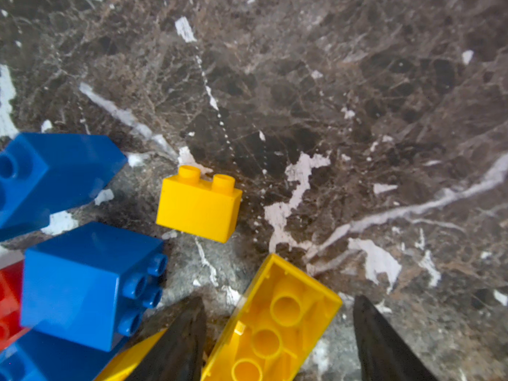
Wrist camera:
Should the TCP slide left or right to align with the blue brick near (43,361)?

left

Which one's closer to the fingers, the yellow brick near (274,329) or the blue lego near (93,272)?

yellow brick

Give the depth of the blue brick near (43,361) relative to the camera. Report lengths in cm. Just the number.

9.5

